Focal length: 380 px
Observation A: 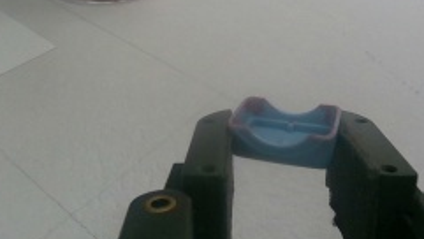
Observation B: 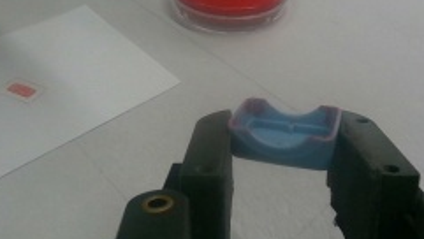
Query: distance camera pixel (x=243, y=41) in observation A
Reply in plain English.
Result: The camera sees pixel (x=243, y=41) in observation A at a depth of 23.5 cm.
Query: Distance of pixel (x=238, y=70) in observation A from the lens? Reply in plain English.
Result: Pixel (x=238, y=70) in observation A sits 21.4 cm from the camera.
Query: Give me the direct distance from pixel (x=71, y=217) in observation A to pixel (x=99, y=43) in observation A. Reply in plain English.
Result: The direct distance between pixel (x=71, y=217) in observation A and pixel (x=99, y=43) in observation A works out to 11.7 cm.
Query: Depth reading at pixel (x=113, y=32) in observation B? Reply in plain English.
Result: The z-distance from the camera to pixel (x=113, y=32) in observation B is 24.1 cm.
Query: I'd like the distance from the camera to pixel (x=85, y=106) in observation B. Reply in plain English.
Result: Along the camera's viewing axis, pixel (x=85, y=106) in observation B is 19.4 cm out.
